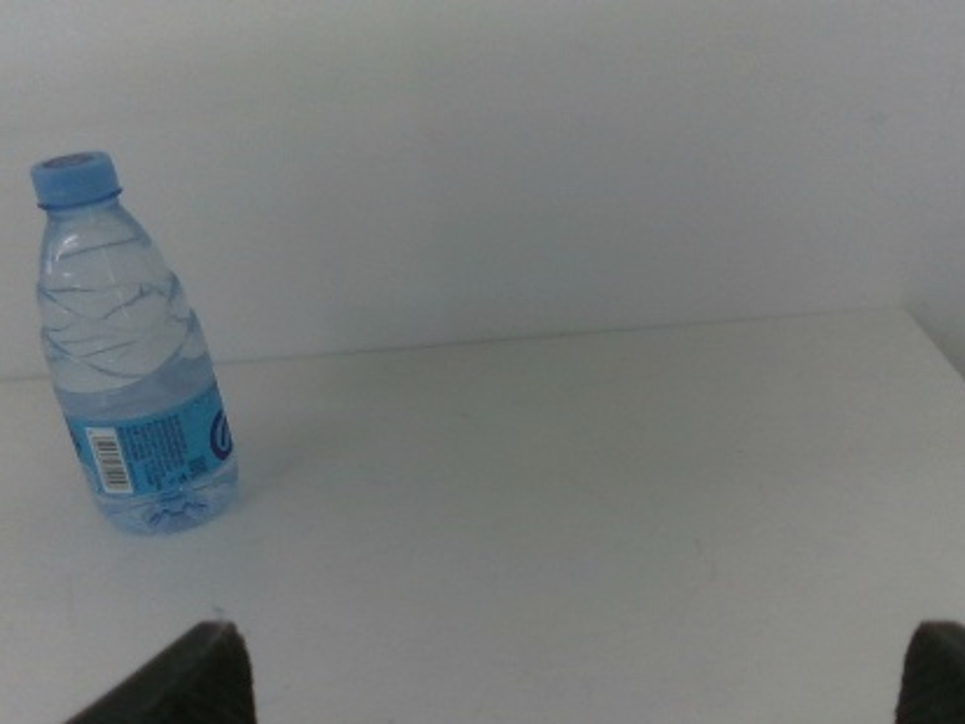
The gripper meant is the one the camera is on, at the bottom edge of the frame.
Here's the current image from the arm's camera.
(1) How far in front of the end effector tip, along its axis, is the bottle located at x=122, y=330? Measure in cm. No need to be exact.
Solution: 32 cm ahead.
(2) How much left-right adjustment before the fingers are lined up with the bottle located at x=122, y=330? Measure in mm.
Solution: 171 mm left, approximately.
